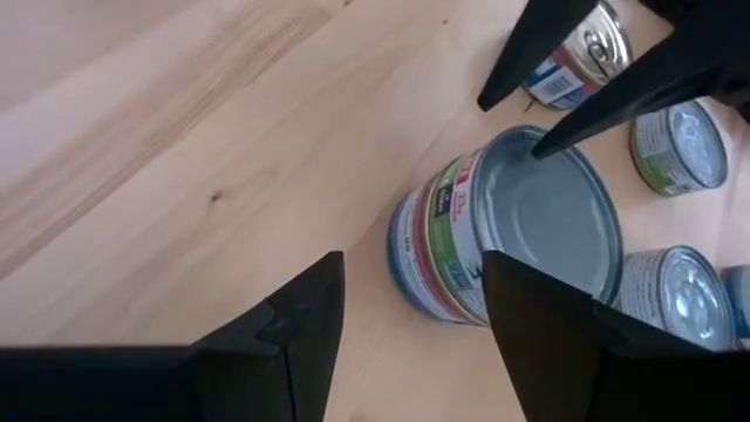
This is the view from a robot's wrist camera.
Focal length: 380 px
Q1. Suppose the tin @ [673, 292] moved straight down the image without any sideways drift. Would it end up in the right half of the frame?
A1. yes

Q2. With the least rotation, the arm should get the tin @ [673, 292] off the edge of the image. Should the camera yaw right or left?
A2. left

